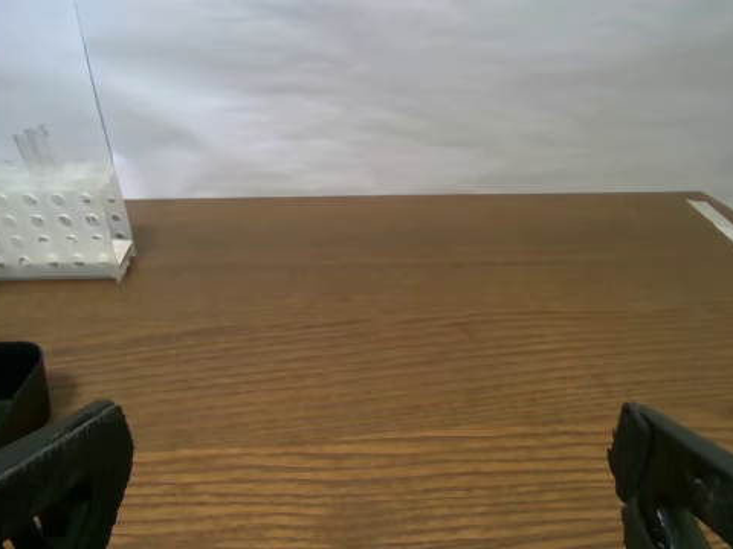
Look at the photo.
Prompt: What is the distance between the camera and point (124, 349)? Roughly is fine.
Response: approximately 0.37 metres

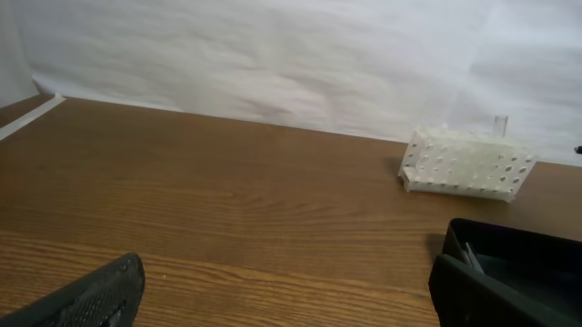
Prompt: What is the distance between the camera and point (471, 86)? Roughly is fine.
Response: approximately 0.57 metres

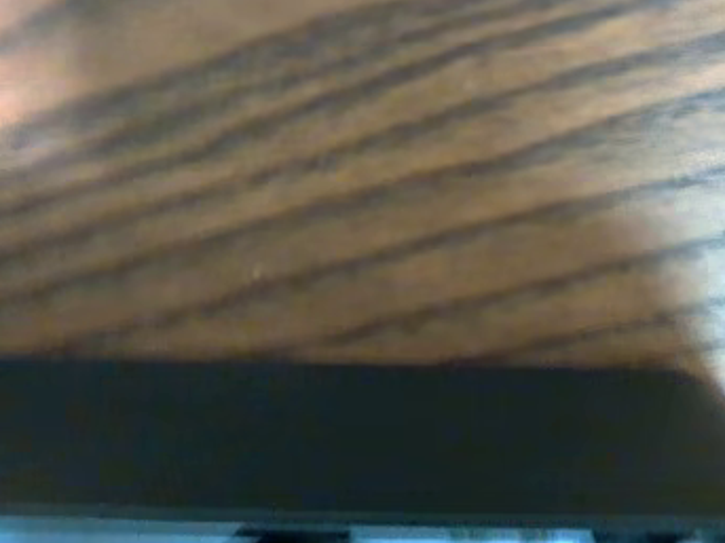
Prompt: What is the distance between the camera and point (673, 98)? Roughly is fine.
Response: approximately 0.09 metres

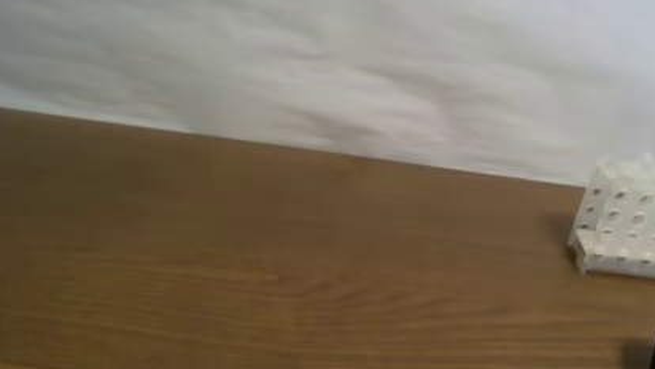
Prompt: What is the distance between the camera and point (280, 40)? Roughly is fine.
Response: approximately 0.60 metres

